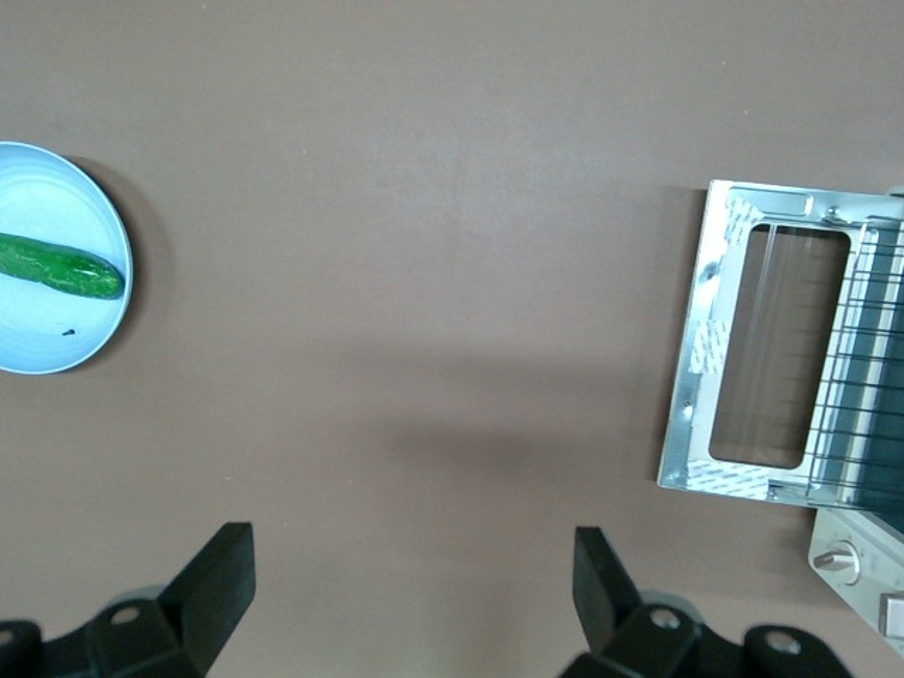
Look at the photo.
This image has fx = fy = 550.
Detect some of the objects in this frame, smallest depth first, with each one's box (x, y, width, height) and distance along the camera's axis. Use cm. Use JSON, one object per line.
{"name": "green cucumber", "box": [0, 233, 124, 66], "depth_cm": 53.1}
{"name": "silver toaster oven", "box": [658, 181, 246, 473], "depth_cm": 54.2}
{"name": "light blue plate", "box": [0, 141, 133, 233], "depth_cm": 55.0}

